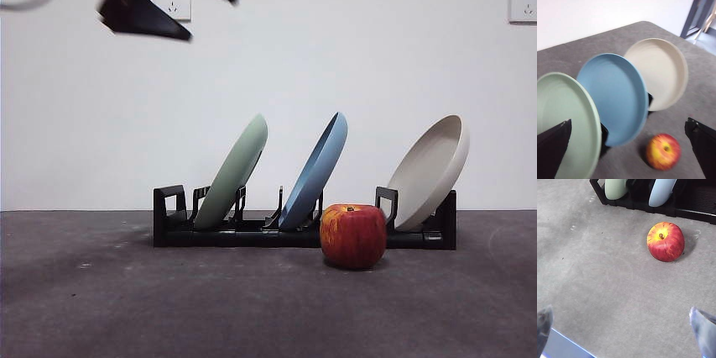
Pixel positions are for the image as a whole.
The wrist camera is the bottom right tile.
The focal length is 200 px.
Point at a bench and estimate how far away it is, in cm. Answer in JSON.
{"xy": [589, 280], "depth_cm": 45.5}
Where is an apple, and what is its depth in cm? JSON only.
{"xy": [666, 241], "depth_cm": 35.7}
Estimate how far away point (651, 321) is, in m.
0.363
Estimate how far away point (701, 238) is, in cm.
40.8
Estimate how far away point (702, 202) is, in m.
0.442
